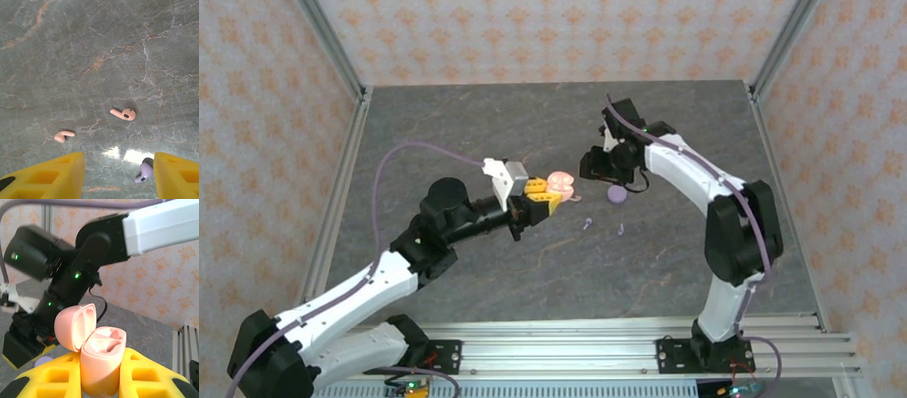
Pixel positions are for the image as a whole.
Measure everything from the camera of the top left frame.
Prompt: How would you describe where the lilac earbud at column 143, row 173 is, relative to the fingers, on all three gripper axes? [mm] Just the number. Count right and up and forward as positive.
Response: 29, -86, 61

